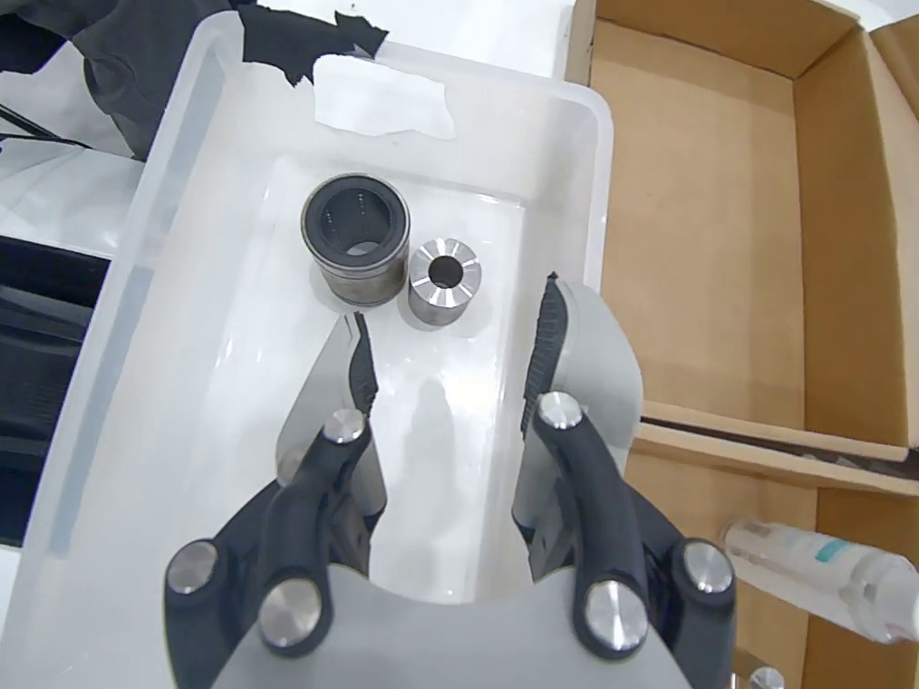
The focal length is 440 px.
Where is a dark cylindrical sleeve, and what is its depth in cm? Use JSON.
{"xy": [356, 240], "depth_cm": 25.0}
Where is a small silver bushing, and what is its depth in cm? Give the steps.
Position in the image: (444, 295)
Opposite edges: (408, 280), (481, 283)
Apparent span = √((481 − 408)² + (283 − 280)²) = 73 px
Physical span ≈ 3.8 cm
Depth = focal length × physical span / apparent span = 440 × 3.8 / 73 = 22.9 cm
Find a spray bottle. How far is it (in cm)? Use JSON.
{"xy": [850, 580], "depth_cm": 18.1}
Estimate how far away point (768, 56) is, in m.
0.344
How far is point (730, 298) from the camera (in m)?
0.305
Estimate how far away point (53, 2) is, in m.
0.353
